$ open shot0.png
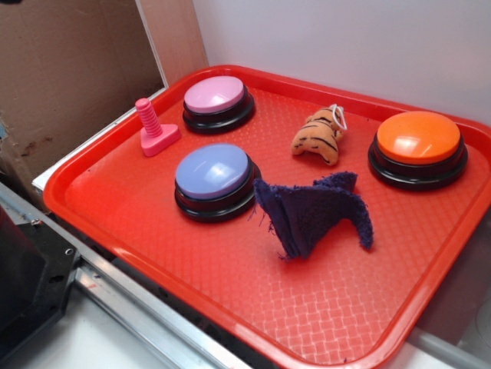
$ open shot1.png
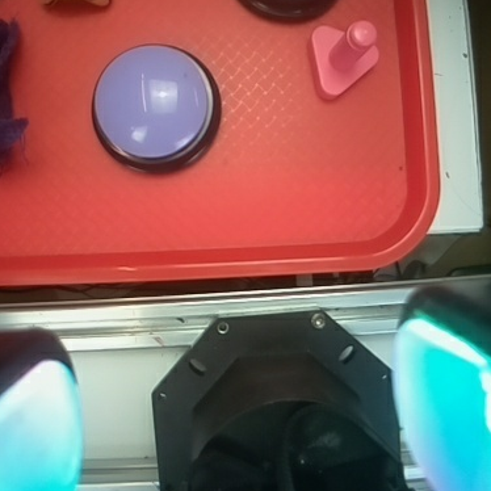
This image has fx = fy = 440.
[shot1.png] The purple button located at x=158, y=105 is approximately 7.5 cm in width.
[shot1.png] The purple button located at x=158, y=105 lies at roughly 27.1 cm from the camera.
